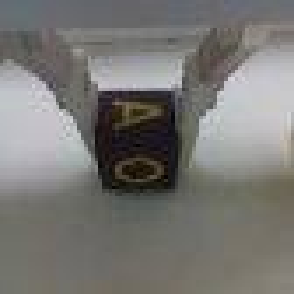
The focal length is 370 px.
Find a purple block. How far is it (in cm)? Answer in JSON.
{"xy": [141, 148], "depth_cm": 15.8}
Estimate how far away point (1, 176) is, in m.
0.185
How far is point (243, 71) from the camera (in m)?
0.225
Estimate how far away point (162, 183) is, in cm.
17.5
